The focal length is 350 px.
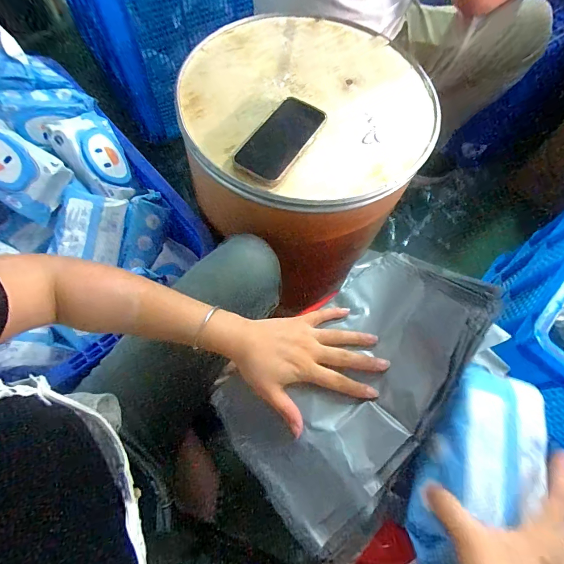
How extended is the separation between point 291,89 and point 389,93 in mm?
156

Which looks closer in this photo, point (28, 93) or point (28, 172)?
point (28, 172)

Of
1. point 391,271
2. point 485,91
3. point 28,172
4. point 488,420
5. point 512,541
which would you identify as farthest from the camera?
point 485,91

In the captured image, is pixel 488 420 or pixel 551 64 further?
pixel 551 64

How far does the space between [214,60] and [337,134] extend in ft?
0.843

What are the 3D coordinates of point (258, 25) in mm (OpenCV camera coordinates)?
(-42, -463, 627)

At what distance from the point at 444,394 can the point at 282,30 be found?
65.5cm

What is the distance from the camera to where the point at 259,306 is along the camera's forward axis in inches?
19.48

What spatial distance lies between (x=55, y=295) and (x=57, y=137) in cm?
47.6

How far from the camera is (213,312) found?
0.410 m

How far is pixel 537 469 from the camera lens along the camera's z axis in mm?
323

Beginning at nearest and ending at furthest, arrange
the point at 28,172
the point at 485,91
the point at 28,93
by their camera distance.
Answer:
the point at 28,172, the point at 28,93, the point at 485,91

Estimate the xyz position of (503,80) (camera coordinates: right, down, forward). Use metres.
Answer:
(0.546, -0.498, 0.857)

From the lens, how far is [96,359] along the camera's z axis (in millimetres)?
534

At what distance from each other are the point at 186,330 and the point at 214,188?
1.109ft

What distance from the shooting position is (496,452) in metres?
0.325

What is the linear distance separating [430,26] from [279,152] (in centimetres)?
61.5

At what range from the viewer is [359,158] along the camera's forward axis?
19.76 inches

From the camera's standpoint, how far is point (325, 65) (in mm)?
588

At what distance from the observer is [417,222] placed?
1197 mm

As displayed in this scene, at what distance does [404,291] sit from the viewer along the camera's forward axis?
0.430 metres

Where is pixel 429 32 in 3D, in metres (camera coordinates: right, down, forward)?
(0.342, -0.576, 0.802)
